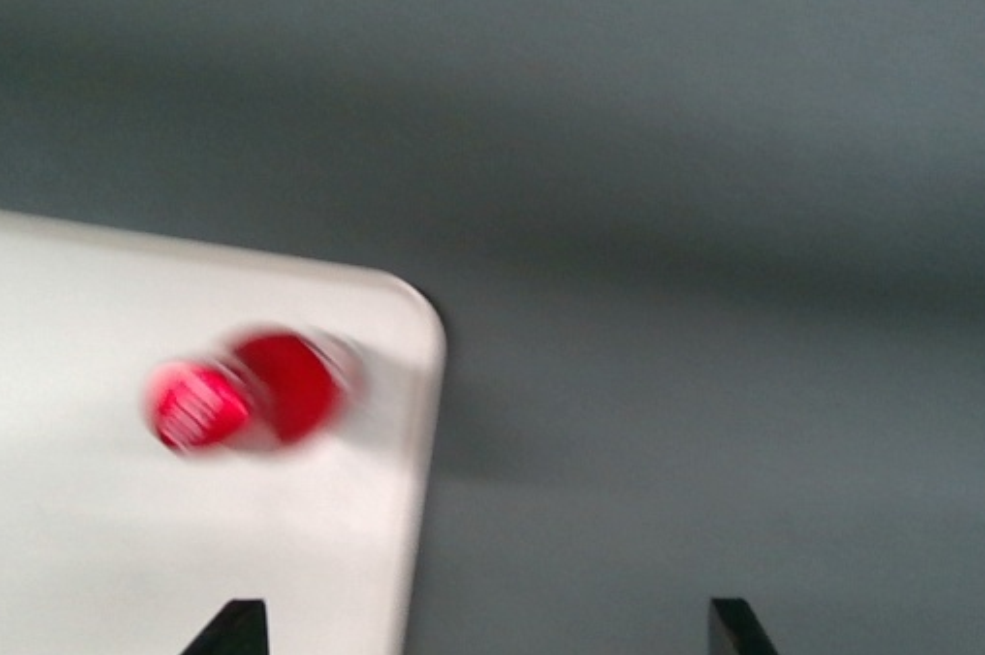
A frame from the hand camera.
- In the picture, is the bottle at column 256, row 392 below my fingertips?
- No.
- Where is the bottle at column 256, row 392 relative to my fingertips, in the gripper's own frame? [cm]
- It's 7.6 centimetres left, 3.1 centimetres up and 8.6 centimetres forward in the gripper's frame.
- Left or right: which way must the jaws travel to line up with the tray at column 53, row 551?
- Pretty sure it's left.
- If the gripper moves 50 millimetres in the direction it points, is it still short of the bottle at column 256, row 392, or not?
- Yes.
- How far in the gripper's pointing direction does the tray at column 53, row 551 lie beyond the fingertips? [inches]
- 8.4 inches or so.
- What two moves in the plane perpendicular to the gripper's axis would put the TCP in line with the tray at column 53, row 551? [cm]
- To center the tray at column 53, row 551 on the tool axis, the gripper moves 23.2 centimetres left and 7.3 centimetres down.
